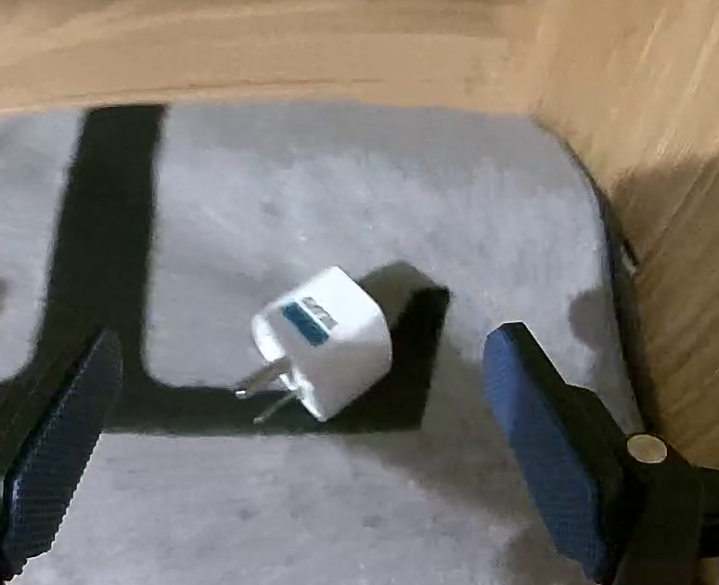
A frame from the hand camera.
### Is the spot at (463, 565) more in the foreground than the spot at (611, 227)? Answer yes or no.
Yes.

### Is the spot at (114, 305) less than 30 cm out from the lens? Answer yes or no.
Yes.

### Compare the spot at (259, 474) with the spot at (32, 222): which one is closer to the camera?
spot at (259, 474)

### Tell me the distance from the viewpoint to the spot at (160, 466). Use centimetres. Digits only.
16.5

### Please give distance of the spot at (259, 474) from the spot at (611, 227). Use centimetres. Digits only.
14.6

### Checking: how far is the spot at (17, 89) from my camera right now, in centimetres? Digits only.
25.4

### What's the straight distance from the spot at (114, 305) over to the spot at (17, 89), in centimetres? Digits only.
16.0

